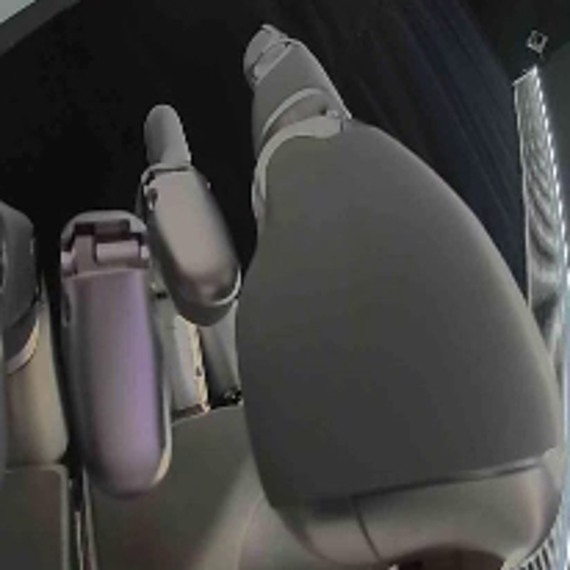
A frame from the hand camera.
[request] When you look at this photo, can you tell me which of the two, point [1, 23] or point [493, 106], is positioned farther away from the camera that took it?
[reply] point [493, 106]
[request] When you look at this photo, can you tell me which of the two, point [543, 114] or point [344, 73], is positioned farther away from the camera that took it?
[reply] point [543, 114]
[request] When you look at this photo, can you tell me which of the two, point [565, 286] or point [552, 120], is positioned farther away from the camera that took it?
[reply] point [552, 120]
[request] In the actual world, point [565, 286] is how far from point [496, 29], in centimeters?
[reply] 179 centimetres
[request] Give me the direct distance from point [1, 23] to point [493, 106]. Report lengths in centimeters.
[reply] 236 centimetres
[request] Tell me if point [496, 29] is beyond 90 centimetres from the camera. Answer yes or no.
[reply] yes
[request] How distant is point [543, 114] from point [552, 120], in centimeters?
[reply] 11 centimetres
